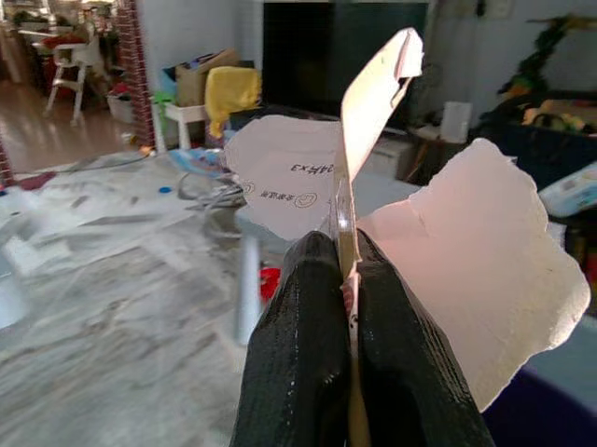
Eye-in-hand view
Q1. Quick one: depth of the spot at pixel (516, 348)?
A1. 3 inches.

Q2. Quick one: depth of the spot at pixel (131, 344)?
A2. 45 inches.

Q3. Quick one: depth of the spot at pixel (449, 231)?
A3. 5 inches.

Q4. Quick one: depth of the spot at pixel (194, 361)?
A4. 43 inches.

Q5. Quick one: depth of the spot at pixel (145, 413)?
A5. 38 inches.

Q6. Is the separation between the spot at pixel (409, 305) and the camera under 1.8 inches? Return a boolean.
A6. False

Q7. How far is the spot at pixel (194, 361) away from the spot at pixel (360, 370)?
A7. 45 inches.

